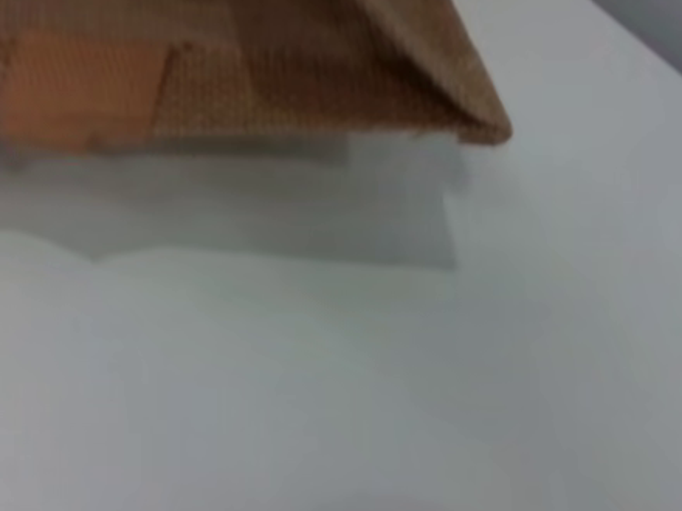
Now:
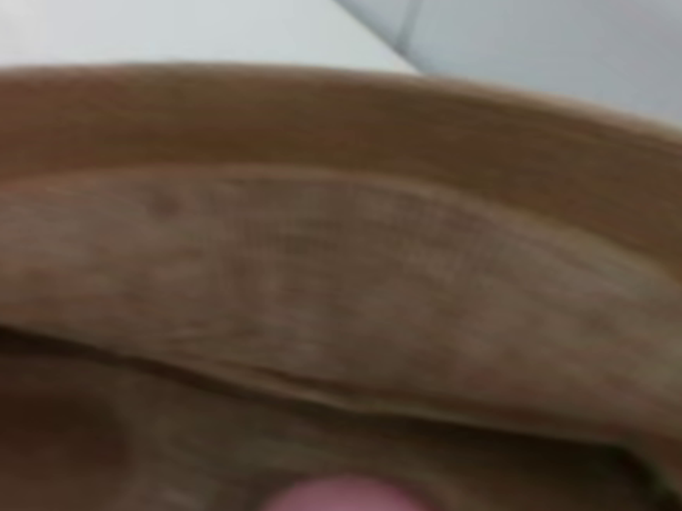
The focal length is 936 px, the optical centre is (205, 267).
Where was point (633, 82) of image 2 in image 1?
out of view
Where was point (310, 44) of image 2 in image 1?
out of view
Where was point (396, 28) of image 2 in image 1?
out of view
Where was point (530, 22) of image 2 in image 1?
out of view
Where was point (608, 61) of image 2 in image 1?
out of view
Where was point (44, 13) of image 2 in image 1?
out of view
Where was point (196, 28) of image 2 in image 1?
out of view
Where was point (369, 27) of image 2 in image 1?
out of view
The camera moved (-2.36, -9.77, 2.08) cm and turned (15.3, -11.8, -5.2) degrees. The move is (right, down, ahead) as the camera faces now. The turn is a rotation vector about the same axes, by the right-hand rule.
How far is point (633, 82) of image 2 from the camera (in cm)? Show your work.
Same point in image 1: out of view, so can't triangulate
Depth: about 37.2 cm
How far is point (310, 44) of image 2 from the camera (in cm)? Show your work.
Same point in image 1: out of view, so can't triangulate
Depth: about 50.7 cm
